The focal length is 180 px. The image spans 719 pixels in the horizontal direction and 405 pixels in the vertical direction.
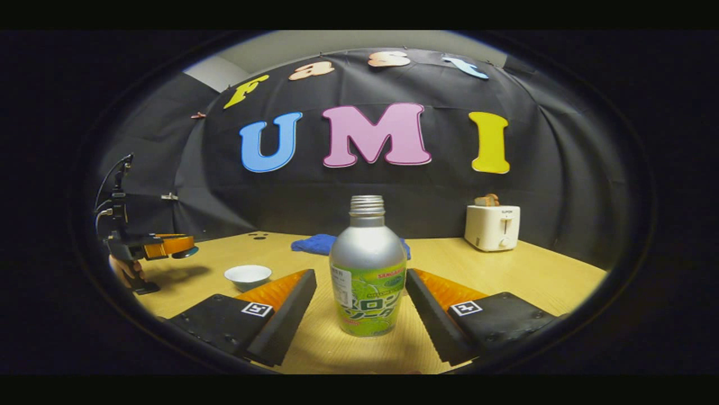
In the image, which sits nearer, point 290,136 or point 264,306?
point 264,306

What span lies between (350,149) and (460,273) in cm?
53.1

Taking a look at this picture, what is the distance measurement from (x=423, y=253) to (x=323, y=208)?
394 mm

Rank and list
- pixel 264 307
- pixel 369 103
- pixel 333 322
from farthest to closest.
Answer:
pixel 369 103, pixel 333 322, pixel 264 307

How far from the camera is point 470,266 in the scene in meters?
0.349

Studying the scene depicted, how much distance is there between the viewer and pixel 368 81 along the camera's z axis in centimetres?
53.1

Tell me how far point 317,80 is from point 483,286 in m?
0.929

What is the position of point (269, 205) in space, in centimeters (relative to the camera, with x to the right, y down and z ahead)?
(-38.0, -1.1, 67.5)

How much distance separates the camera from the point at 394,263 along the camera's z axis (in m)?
0.135

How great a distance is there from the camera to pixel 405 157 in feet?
1.853

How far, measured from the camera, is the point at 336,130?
575mm

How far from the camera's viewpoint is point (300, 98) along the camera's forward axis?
57.2cm

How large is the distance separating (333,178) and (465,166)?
1.554ft

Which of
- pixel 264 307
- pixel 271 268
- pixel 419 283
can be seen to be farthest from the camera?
pixel 271 268

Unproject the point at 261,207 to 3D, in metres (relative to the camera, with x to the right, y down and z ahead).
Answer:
(-0.422, -0.001, 0.677)

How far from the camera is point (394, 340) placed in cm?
15.1

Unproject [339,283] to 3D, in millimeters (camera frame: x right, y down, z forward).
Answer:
(-18, 75, 142)

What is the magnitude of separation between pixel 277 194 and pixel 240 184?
186 mm

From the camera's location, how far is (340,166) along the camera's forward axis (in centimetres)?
60.4

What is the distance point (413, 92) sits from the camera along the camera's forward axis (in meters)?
0.513

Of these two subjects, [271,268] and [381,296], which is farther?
[271,268]

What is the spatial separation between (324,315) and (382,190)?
0.482 m

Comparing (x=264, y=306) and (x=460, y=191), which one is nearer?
(x=264, y=306)
